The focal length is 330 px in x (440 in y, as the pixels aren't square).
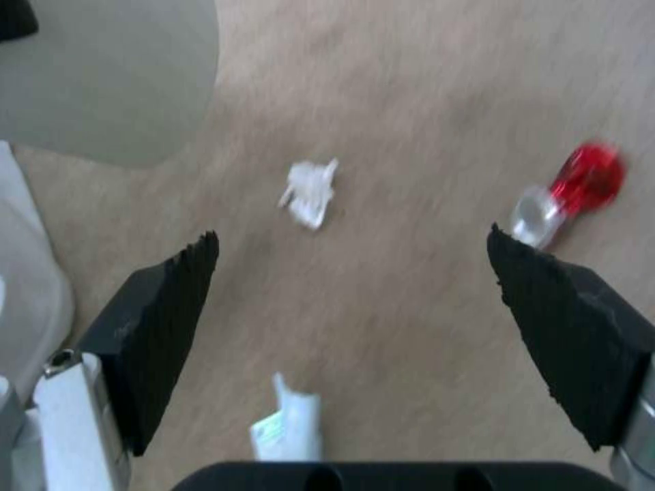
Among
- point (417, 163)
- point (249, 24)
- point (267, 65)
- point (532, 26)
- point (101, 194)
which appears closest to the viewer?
point (417, 163)

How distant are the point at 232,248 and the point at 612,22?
0.716m

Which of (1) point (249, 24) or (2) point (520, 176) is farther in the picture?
(1) point (249, 24)

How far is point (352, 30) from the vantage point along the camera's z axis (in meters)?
0.812

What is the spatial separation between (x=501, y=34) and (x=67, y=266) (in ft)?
2.936

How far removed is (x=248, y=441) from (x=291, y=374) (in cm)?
7.3

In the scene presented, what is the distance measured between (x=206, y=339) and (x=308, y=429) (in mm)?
200

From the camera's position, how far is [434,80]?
2.045 feet

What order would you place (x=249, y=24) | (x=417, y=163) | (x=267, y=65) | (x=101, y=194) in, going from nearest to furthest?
(x=417, y=163) → (x=101, y=194) → (x=267, y=65) → (x=249, y=24)

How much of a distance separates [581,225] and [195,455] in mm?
502

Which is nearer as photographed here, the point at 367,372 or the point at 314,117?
the point at 367,372

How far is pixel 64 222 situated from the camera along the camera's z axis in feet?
2.298

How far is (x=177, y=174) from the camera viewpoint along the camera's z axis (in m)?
0.677

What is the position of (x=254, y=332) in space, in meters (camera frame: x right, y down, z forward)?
(-0.098, 0.086, 0.442)

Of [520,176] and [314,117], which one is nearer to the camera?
[520,176]

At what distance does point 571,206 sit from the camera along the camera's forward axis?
37.2 centimetres

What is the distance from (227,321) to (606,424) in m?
0.439

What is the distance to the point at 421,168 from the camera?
515 millimetres

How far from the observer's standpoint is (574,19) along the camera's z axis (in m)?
0.612

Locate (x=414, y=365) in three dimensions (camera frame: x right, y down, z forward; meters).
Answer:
(0.095, 0.099, 0.369)

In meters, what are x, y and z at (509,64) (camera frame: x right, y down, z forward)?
(0.324, -0.246, 0.594)

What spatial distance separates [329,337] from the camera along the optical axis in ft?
1.349

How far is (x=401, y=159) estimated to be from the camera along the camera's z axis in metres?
0.537
